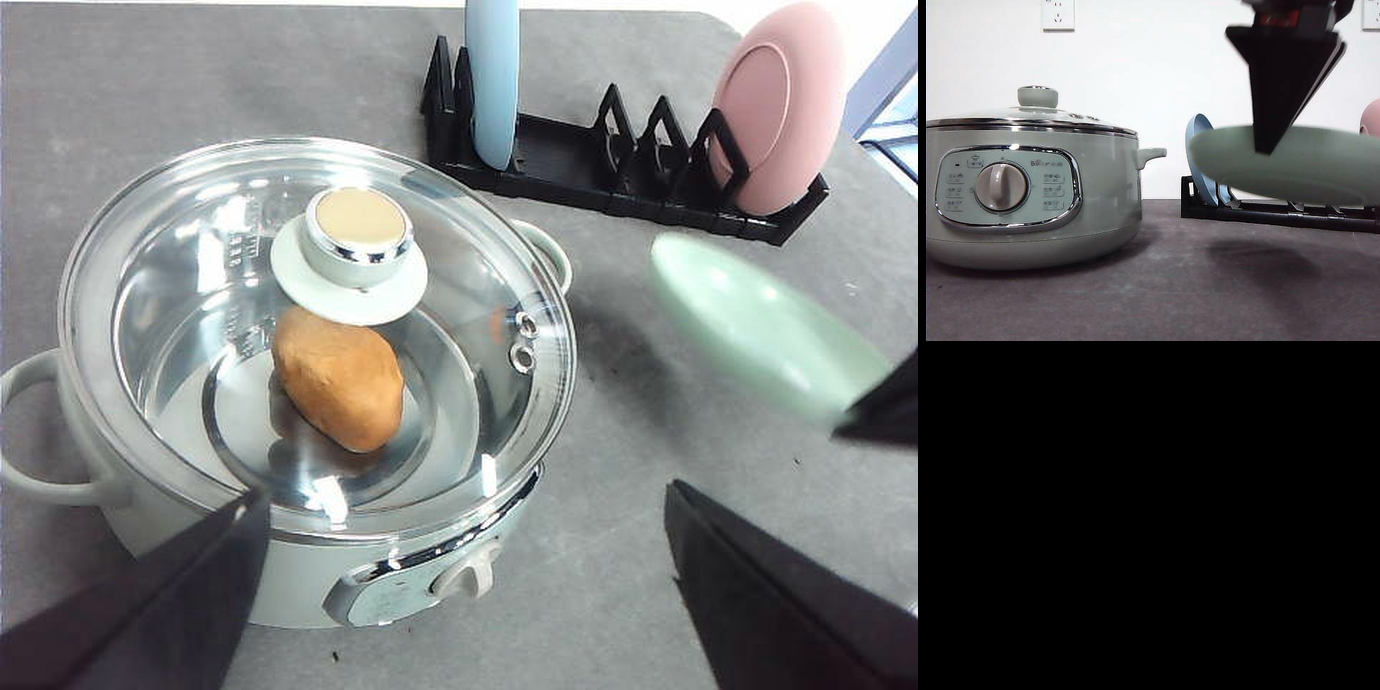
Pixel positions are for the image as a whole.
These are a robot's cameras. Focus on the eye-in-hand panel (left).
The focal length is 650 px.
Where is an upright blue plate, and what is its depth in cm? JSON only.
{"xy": [490, 74], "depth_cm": 51.3}
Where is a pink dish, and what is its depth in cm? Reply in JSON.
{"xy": [782, 101], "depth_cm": 60.3}
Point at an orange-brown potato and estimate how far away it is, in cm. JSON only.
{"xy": [341, 377], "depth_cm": 33.7}
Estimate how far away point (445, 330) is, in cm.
44.3
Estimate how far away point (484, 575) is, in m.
0.307
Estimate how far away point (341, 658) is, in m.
0.358
